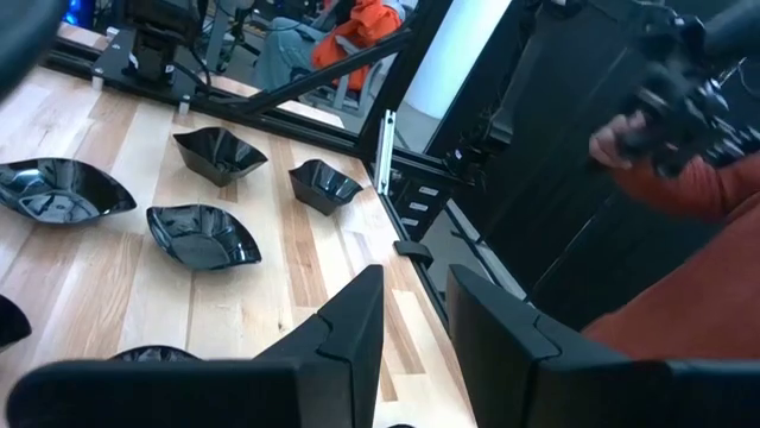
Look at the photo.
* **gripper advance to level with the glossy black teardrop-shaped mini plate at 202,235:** 240 mm
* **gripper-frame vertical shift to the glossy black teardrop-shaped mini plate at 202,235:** down: 85 mm
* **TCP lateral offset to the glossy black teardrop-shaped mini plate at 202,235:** left: 182 mm
